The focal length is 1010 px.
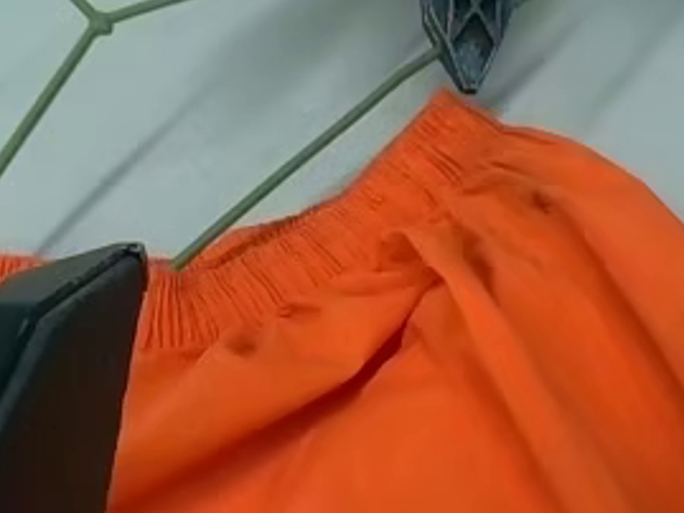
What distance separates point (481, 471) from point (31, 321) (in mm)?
197

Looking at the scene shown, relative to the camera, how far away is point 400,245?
30.6 cm

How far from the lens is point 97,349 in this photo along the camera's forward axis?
8.9 cm

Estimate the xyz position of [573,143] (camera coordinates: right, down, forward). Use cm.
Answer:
(7.2, -3.6, 31.1)

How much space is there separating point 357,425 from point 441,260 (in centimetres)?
5.6

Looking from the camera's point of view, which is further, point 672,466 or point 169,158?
point 169,158

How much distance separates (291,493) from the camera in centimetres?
26.7

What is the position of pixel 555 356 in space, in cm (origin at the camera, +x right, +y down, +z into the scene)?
(5.8, 2.7, 27.1)

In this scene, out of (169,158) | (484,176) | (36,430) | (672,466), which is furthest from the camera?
(169,158)

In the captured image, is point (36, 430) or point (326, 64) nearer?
point (36, 430)

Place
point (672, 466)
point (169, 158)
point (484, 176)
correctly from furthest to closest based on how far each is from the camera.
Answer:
point (169, 158)
point (484, 176)
point (672, 466)

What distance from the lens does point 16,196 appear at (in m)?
0.386

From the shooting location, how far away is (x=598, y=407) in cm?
26.0

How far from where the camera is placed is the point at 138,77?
42.1cm

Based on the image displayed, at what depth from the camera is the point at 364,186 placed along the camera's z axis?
0.327 m

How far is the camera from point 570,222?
29.1 centimetres

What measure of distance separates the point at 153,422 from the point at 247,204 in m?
0.108

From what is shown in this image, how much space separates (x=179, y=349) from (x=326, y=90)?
5.48 inches

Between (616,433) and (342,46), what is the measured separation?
0.702 feet

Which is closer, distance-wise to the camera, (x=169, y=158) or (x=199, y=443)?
(x=199, y=443)

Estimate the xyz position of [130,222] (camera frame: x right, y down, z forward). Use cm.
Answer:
(-7.6, -1.3, 36.4)

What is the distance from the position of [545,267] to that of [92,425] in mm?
216

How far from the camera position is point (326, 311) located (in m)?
0.294
